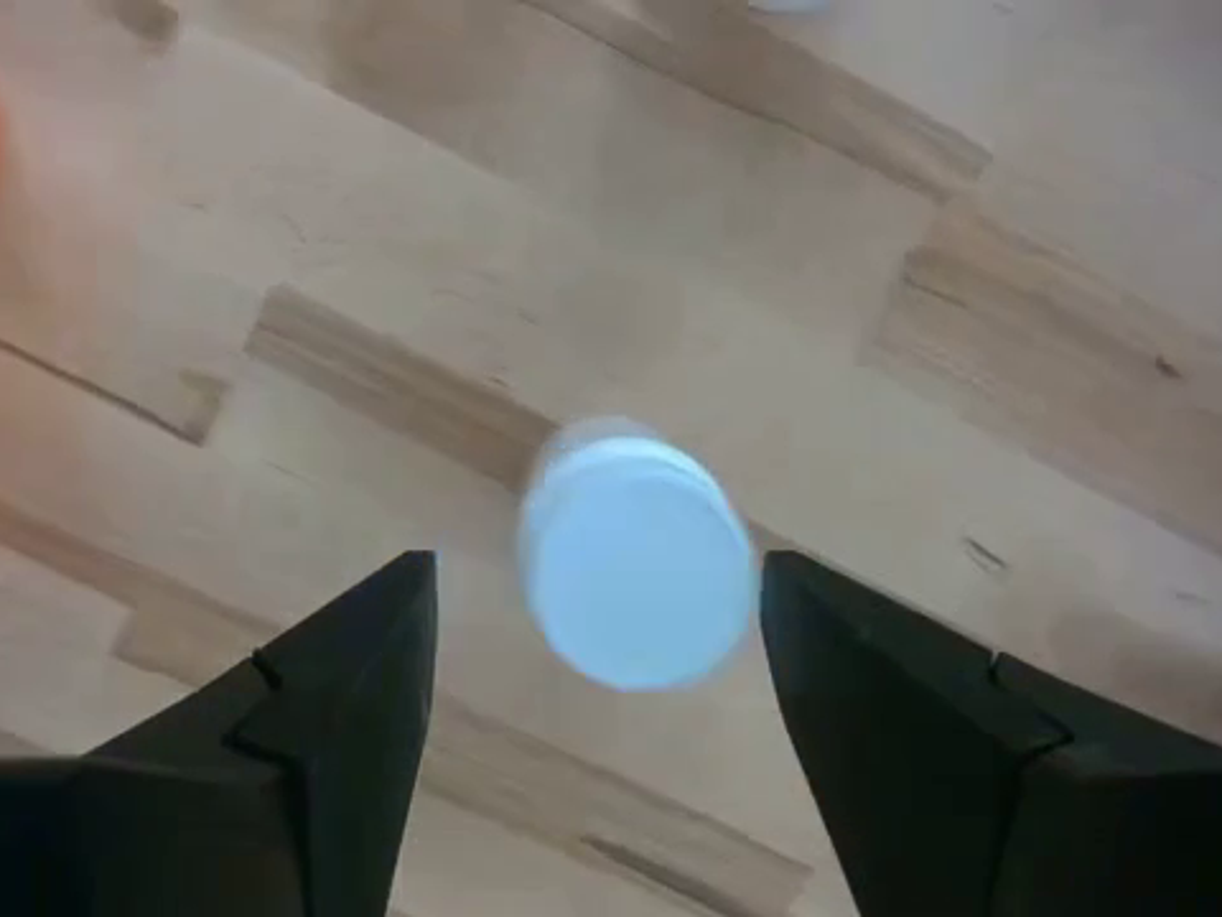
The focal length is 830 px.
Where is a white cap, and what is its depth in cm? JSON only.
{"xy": [637, 548], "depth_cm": 12.6}
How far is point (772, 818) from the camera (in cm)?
21.0
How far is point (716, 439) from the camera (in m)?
0.197
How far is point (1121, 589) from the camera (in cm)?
20.2
